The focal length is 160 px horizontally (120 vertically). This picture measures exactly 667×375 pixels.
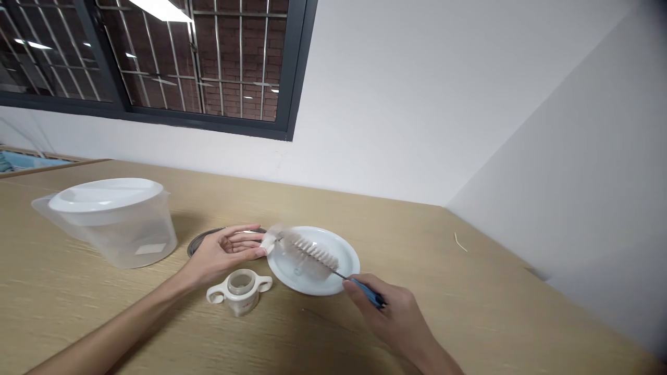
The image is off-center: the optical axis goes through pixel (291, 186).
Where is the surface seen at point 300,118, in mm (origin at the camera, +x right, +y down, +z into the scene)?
(59, -607, 1080)

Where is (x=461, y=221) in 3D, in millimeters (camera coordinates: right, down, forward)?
(731, 196, 697)

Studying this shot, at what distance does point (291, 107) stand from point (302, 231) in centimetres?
64.5

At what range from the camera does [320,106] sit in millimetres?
1054

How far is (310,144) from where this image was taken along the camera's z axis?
1.13 metres

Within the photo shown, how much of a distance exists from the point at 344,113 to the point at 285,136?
56.6 cm

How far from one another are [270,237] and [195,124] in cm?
84.6

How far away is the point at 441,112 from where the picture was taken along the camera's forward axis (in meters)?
0.85

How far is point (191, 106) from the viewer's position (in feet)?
5.50

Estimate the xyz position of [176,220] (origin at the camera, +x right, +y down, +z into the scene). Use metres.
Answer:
(-0.361, 0.138, 0.506)

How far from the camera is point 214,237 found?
26.2cm

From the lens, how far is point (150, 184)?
0.30 metres

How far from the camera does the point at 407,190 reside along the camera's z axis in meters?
1.01

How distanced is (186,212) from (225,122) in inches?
21.84

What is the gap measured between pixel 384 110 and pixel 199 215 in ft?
3.91

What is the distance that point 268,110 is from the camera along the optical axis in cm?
148.3

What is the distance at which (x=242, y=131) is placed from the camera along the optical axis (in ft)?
2.52

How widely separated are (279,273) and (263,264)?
8.2cm
